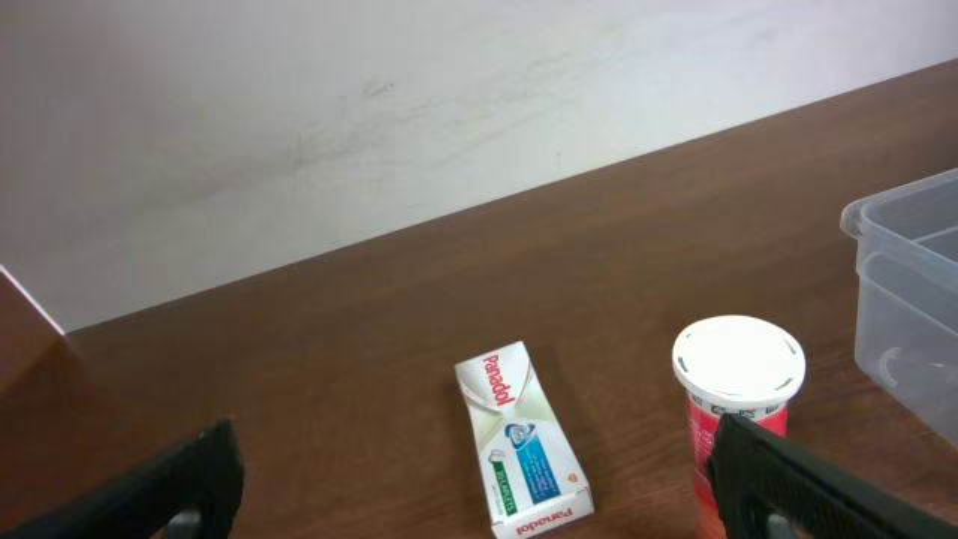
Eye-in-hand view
Direction to move the gripper sideways, away from the white Panadol box at pixel (533, 478): left.
The white Panadol box at pixel (533, 478) is placed, relative to the white cap at pixel (737, 354), to the left in this shot.
Gripper direction (vertical, image) to get closer to the white Panadol box at pixel (533, 478): down.
Looking at the image, the white cap at pixel (737, 354) is positioned relative to the white Panadol box at pixel (533, 478) in this vertical direction: up.
the white Panadol box at pixel (533, 478) is the destination; in depth from the camera, the white cap at pixel (737, 354) goes farther
